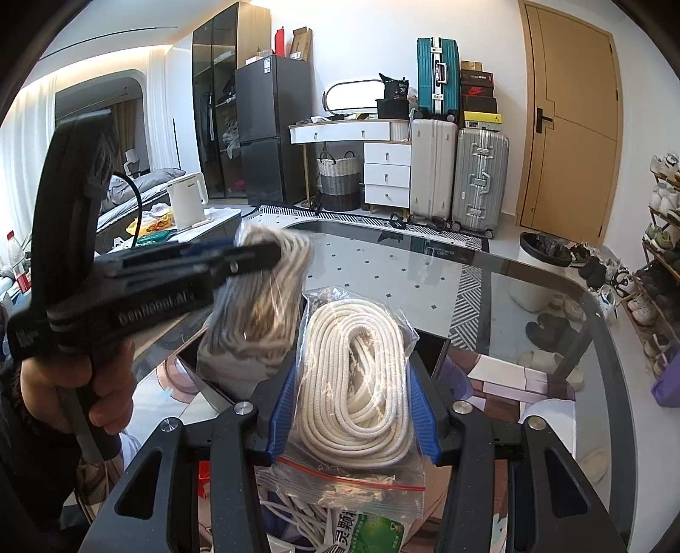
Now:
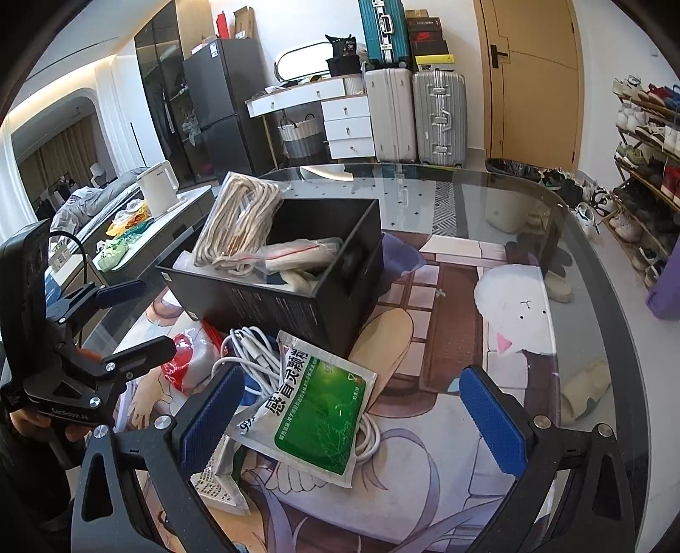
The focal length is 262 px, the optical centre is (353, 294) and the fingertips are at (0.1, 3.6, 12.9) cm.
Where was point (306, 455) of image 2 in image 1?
out of view
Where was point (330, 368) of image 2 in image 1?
[375, 521]
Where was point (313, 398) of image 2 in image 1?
[361, 551]
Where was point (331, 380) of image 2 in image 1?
[376, 532]
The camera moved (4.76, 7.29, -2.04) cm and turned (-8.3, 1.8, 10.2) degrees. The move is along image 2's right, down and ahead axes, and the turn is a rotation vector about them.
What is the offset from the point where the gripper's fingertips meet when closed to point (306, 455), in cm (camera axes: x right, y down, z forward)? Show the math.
Same point in image 1: out of view, so can't triangulate
Depth ≈ 11.0 cm
Right of the camera ≈ -2.3 cm
Down from the camera ≈ 7.9 cm
From the fingertips = (right, down, depth) − fingertips = (-2.3, 7.9, 11.0) − (0.1, 3.6, 12.9) = (-2.4, 4.3, -1.9) cm
Would the fingertips close on that exact spot? no
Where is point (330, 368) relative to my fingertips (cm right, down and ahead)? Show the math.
Same point in image 1: (375, 521)
Lens distortion: too large to triangulate
Depth ≈ 15.6 cm
Right of the camera = (x − centre x) × depth ÷ focal length = (330 − 353) × 15.6 ÷ 262 = -1.4 cm
Down from the camera = (y − centre y) × depth ÷ focal length = (368 − 294) × 15.6 ÷ 262 = 4.4 cm
From the fingertips = (right, down, depth) − fingertips = (-1.4, 4.4, 15.6) − (0.1, 3.6, 12.9) = (-1.5, 0.8, 2.7) cm
Would the fingertips close on that exact spot? no
